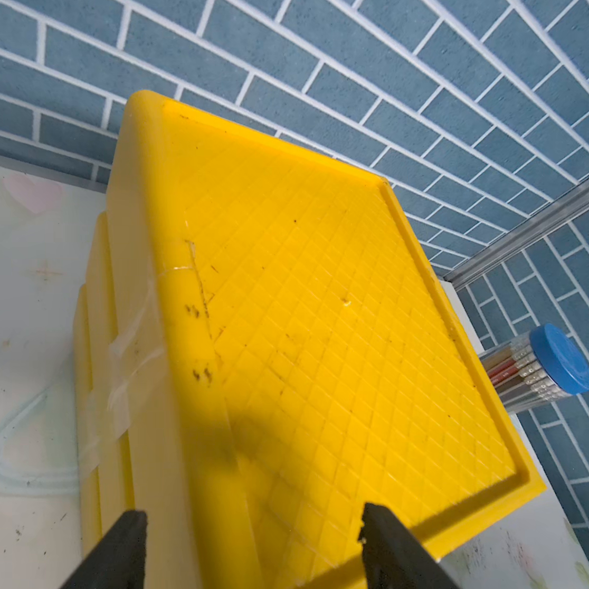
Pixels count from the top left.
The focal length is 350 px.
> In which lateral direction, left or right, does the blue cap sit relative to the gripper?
right
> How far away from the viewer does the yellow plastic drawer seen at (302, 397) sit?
13.3cm
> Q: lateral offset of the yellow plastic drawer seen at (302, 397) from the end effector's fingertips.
1.8cm to the right
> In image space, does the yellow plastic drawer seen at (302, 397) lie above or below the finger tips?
above
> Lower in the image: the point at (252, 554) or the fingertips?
the point at (252, 554)
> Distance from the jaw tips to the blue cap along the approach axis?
21.8cm
